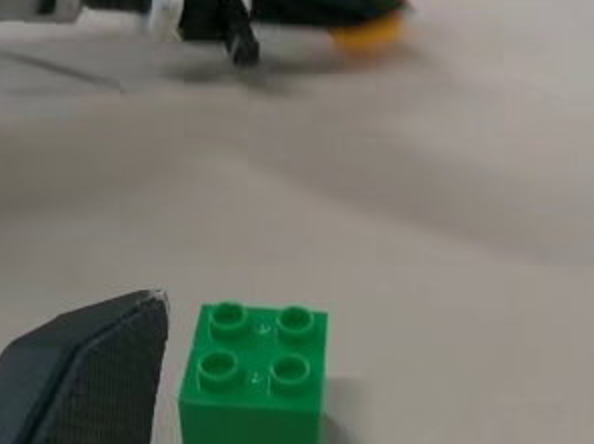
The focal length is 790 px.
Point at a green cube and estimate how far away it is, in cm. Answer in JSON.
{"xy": [259, 359], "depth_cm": 19.0}
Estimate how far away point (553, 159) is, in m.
0.330
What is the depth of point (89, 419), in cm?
7.5
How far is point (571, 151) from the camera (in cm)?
33.5
